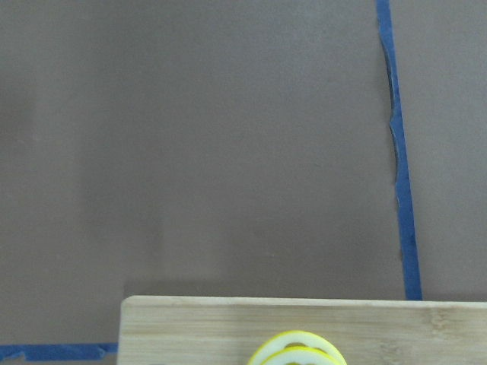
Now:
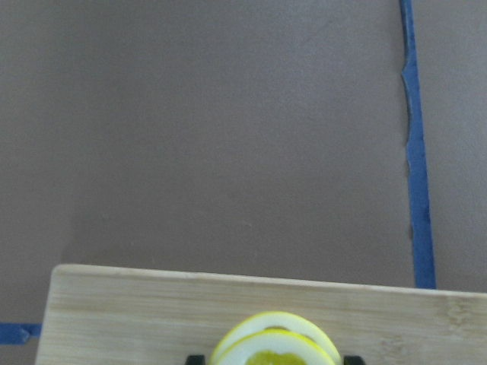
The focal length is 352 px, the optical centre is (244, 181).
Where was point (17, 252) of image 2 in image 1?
[88, 287]
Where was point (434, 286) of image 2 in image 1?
[421, 297]
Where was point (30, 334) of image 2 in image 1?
[106, 352]
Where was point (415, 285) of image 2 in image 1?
[405, 298]
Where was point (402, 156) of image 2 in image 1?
[392, 193]
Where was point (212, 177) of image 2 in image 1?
[240, 218]
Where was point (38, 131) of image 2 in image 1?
[94, 186]
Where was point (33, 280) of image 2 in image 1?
[103, 309]
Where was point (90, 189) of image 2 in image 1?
[142, 233]
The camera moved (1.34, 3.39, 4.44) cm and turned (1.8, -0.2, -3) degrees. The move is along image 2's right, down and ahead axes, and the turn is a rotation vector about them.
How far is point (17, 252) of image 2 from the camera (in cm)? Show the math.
Same point in image 1: (88, 287)
Lens distortion: small
Without the rotation = (88, 287) rotated by (-1.8, 0.2, 3) degrees = (82, 291)
Disparity in x = 82 - 17 = 65 px
Pixels from centre = 82 - 244 = -162 px
Depth = (focal length × move right - pixels from centre × move ahead) / disparity = (352 × 1.34 - (-162) × 4.44) / 65 = (471.68 - (-719.28)) / 65 = 1190.96 / 65 = 18.3 cm
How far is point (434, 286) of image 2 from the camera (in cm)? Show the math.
Same point in image 1: (421, 297)
Lens distortion: small
Without the rotation = (421, 297) rotated by (-1.8, 0.2, 3) degrees = (418, 319)
Disparity in y = 319 - 286 = 33 px
Pixels from centre = 319 - 181 = 138 px
Depth = (focal length × move down - pixels from centre × move ahead) / disparity = (352 × 3.39 - 138 × 4.44) / 33 = (1193.28 - 612.72) / 33 = 580.56 / 33 = 17.6 cm
